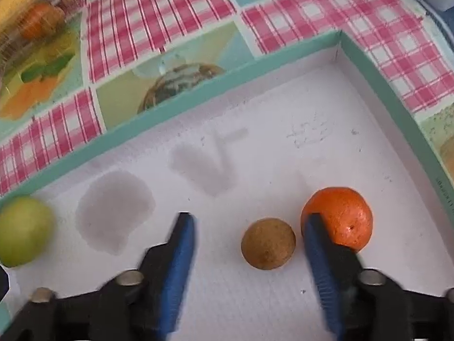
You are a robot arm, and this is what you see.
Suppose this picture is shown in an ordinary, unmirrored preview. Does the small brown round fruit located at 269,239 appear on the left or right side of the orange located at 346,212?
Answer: left
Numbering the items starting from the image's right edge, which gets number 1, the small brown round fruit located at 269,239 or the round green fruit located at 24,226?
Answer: the small brown round fruit
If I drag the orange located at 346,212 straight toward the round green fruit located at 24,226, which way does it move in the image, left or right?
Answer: left
